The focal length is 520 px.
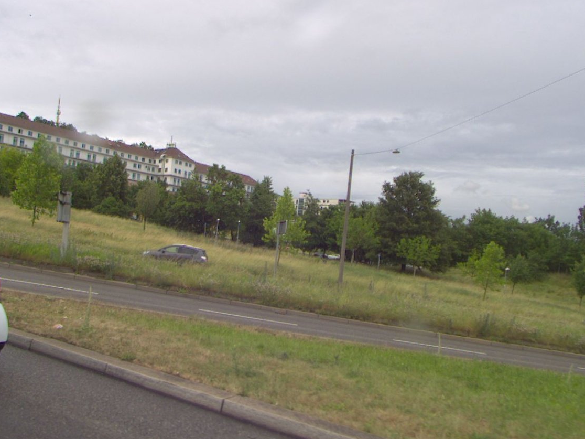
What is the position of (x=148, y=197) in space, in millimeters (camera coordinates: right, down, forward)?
(-17428, -2580, 61467)

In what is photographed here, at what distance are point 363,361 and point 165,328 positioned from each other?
3619mm

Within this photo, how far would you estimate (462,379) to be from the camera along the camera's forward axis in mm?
8801

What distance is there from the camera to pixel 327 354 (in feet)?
30.3

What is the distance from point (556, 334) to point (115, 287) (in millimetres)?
17439

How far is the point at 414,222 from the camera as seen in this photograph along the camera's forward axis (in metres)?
76.5

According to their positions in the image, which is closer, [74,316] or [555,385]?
[74,316]

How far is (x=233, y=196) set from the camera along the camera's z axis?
7758 centimetres

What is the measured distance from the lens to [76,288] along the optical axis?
51.3ft

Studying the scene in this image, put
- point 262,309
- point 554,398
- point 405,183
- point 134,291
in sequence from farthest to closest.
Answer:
point 405,183, point 262,309, point 134,291, point 554,398

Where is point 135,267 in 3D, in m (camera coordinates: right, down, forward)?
(-5.99, 1.73, 19.19)

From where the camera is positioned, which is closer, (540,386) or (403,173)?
(540,386)

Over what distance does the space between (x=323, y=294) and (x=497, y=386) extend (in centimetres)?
1312

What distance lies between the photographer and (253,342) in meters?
9.24

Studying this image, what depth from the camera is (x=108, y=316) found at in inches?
380

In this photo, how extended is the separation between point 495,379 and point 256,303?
11.0 m

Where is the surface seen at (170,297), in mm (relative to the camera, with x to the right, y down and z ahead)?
(-4267, 2616, 17641)

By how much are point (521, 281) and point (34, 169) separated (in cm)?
6133

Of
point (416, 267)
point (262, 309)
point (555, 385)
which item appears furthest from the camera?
point (416, 267)

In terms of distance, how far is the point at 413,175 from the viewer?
77694 mm

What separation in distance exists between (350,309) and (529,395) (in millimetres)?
12089

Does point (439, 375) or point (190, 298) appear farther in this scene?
point (190, 298)

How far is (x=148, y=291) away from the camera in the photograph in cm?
1832
